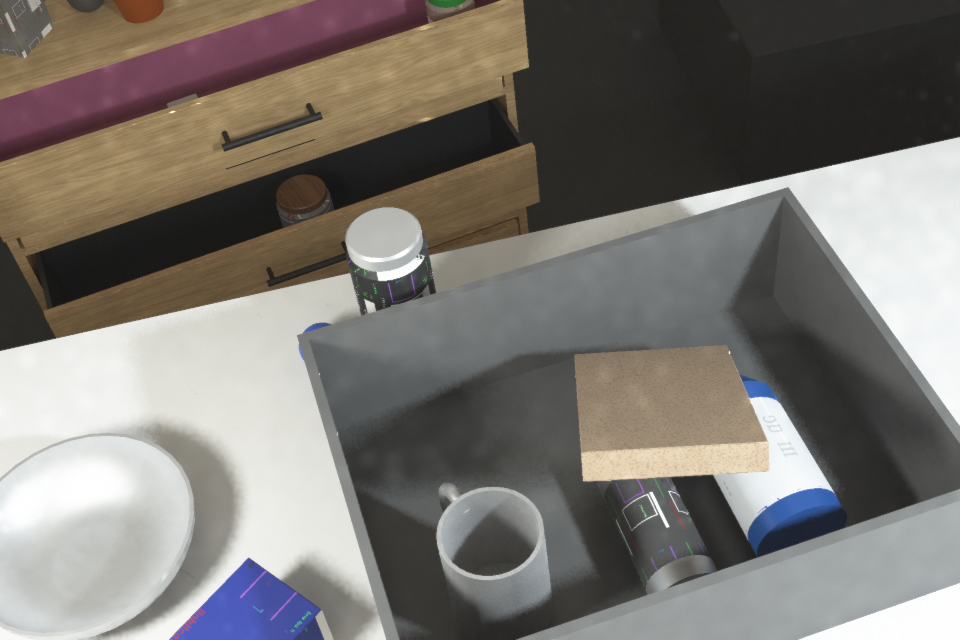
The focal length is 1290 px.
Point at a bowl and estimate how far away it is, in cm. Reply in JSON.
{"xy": [90, 535], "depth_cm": 100.4}
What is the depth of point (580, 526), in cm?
96.6
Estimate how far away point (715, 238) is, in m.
1.020
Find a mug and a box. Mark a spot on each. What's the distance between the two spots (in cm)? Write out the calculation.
Mug: pixel (492, 548), depth ≈ 93.2 cm
Box: pixel (666, 415), depth ≈ 85.2 cm
Offset in the image plane ≈ 15.3 cm
Depth offset = 93.2 - 85.2 = 8.0 cm
Straight-line distance = √(offset in the image plane² + depth offset²) = √(15.3² + 8.0²) = 17.3 cm
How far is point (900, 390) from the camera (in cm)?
90.7
